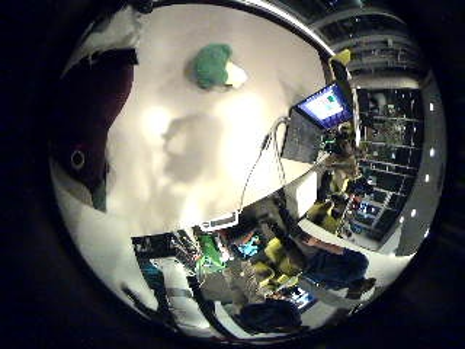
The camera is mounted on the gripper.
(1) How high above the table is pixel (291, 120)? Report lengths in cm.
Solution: 1.7 centimetres
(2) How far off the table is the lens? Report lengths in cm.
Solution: 34.9 centimetres
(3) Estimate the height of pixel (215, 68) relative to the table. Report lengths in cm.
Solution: 8.7 centimetres
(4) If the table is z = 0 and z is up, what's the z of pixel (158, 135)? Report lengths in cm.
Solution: 0.0 centimetres
